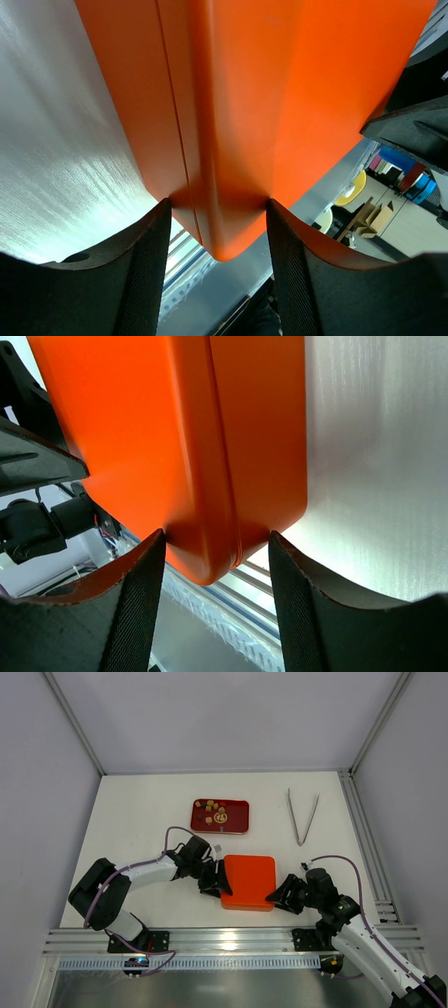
The estimated depth of the point at (355, 506) from the camera is 0.14 metres.
The estimated depth of the box at (162, 429) from the camera is 0.10 metres.
The estimated depth of the point at (407, 365) from the camera is 0.10 metres.
The estimated depth of the point at (108, 496) from the camera is 0.19 metres.
The estimated depth of the point at (184, 535) from the camera is 0.12 metres.
